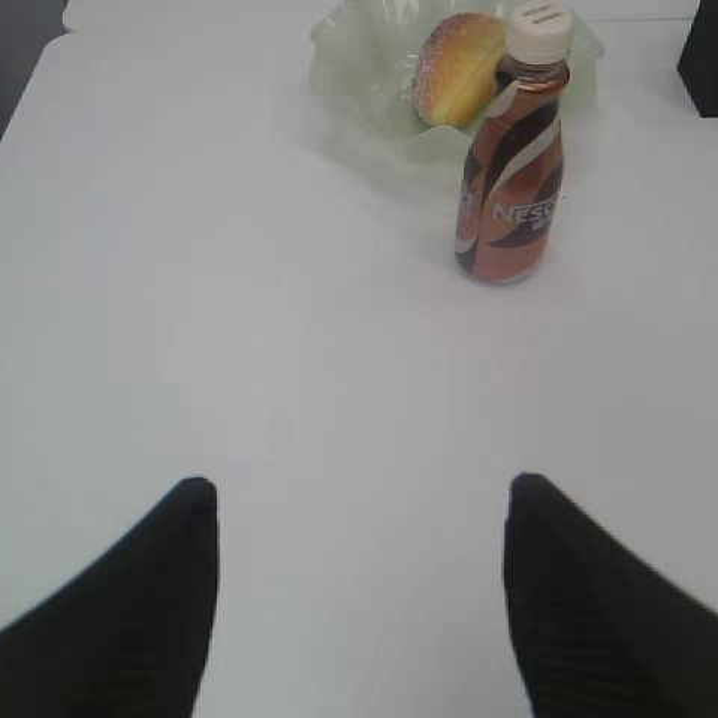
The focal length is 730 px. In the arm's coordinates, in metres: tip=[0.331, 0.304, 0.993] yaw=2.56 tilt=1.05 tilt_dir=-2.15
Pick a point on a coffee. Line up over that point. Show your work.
Coffee: at (515, 165)
Where the gripper would land: below the image
Offset right in the image ≈ 0.087 m
Offset up in the image ≈ 0.275 m
Image right, in the arm's axes = (cos(yaw), sin(yaw)) = (cos(2.56), sin(2.56)) = (-0.836, 0.549)
Image up, in the arm's axes = (-sin(yaw), cos(yaw)) = (-0.549, -0.836)
Move = offset right × image right + offset up × image up = 0.087 × (-0.836, 0.549) + 0.275 × (-0.549, -0.836) = (-0.224, -0.182) m
Target = tip + move = (0.331, 0.304) + (-0.224, -0.182) = (0.107, 0.122) m
Length of the move = √((-0.224)² + (-0.182)²) = 0.289 m
Lined up to begin with (within 0.02 m)? 0.289 ≥ 0.02, so no
